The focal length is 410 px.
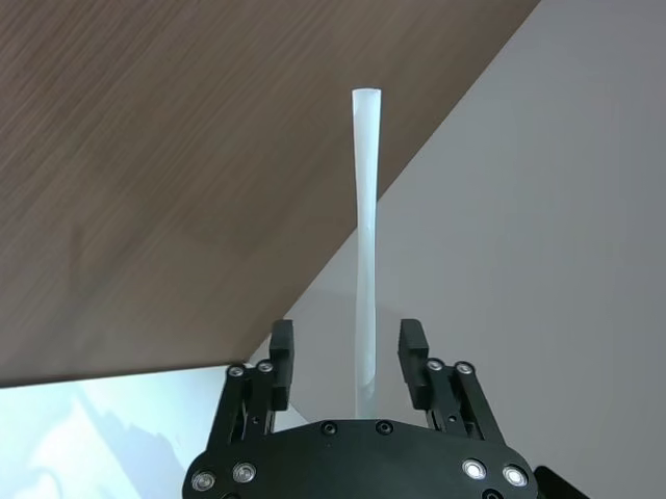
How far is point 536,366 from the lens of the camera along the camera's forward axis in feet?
1.963

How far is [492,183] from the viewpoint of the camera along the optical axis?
659 mm

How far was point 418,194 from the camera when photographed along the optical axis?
2.332 feet

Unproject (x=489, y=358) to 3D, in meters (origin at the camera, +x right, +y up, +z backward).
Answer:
(0.237, -0.176, -0.624)

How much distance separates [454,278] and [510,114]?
27.8cm

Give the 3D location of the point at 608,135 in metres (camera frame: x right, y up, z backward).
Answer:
(0.404, 0.159, -0.599)

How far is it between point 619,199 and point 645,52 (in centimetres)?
22.2

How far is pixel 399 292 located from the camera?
2.303ft

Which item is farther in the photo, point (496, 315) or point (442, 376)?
point (496, 315)

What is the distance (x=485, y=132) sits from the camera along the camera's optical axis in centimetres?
67.0

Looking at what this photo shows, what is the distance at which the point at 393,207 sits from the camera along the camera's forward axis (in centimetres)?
72.1

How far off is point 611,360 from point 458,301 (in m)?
0.219

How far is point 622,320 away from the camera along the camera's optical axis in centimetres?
56.9

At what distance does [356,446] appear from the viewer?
11.6cm

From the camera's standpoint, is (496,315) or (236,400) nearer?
(236,400)

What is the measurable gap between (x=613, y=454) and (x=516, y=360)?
0.168m

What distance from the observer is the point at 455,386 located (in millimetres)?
150

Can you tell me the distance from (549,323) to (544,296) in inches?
1.57

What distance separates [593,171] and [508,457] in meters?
0.617

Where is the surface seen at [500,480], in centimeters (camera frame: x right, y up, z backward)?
(4.2, -6.1, -10.4)
